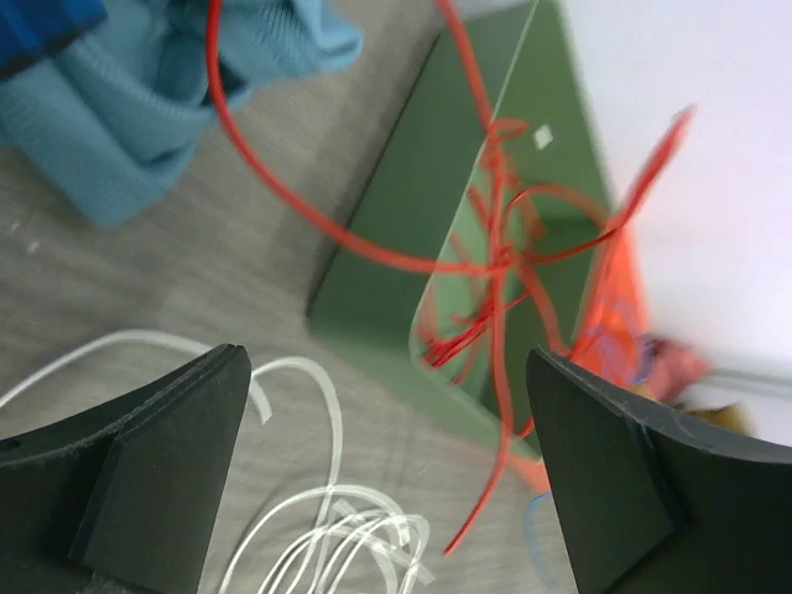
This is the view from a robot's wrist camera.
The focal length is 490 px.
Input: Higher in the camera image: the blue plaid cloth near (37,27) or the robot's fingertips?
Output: The blue plaid cloth near (37,27) is higher in the camera image.
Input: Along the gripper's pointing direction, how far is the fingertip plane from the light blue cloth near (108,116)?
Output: Approx. 4 cm.
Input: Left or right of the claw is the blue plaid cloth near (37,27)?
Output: Left.
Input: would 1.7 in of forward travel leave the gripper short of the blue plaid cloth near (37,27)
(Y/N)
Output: N
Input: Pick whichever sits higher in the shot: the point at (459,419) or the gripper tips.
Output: In the shot, the gripper tips appear higher than the point at (459,419).
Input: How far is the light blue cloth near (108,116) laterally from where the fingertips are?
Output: 7 cm to the left, more or less.
